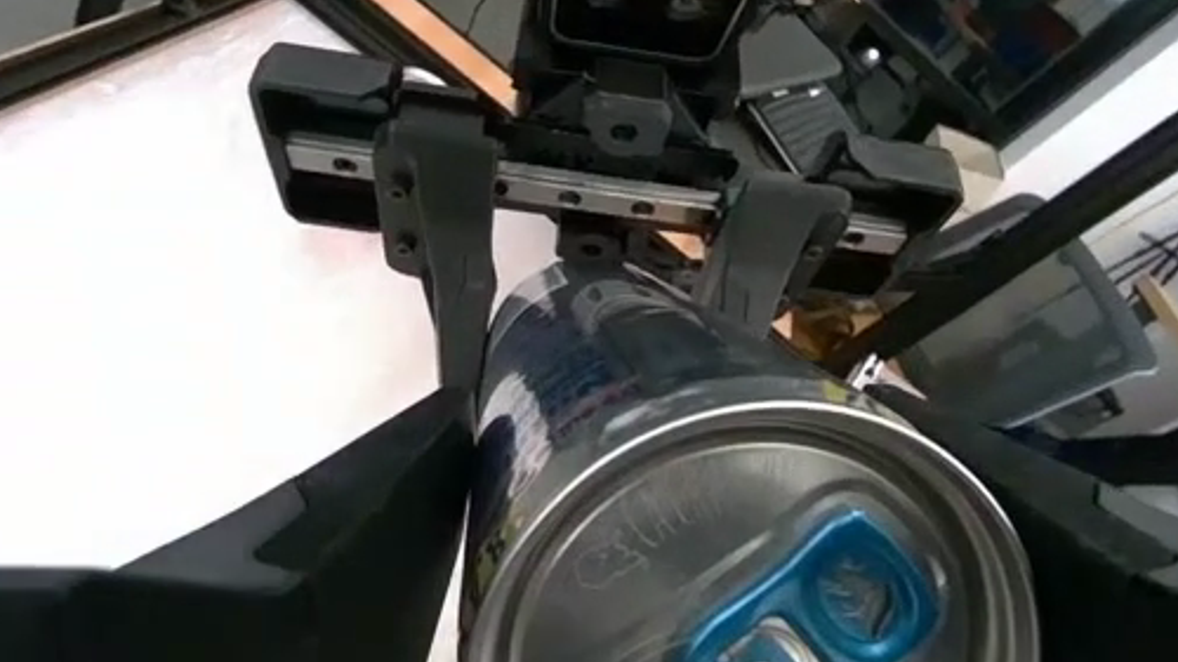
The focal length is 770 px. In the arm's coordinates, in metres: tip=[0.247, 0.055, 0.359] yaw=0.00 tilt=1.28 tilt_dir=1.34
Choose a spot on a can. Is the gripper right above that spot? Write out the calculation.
Can: pixel (736, 545)
Spot straight below the gripper: below the picture
Error right in the picture ≈ -0.013 m
Error up in the picture ≈ -0.035 m, ignoring height (the point only appears above the landing spot because of the viewpoint)
Picture right, in the arm's axes = (cos(yaw), sin(yaw)) = (cos(0.00), sin(0.00)) = (1.000, 0.000)
Picture up, in the arm's axes = (-sin(yaw), cos(yaw)) = (0.000, 1.000)
Move = error right × picture right + error up × picture up = -0.013 × (1.000, 0.000) + (-0.035) × (0.000, 1.000) = (-0.013, -0.035) m
Target = tip + move = (0.247, 0.055) + (-0.013, -0.035) = (0.234, 0.020) m
Length of the move = √((-0.013)² + (-0.035)²) = 0.037 m
Lined up (within 0.02 m)? 0.037 ≥ 0.02, so no
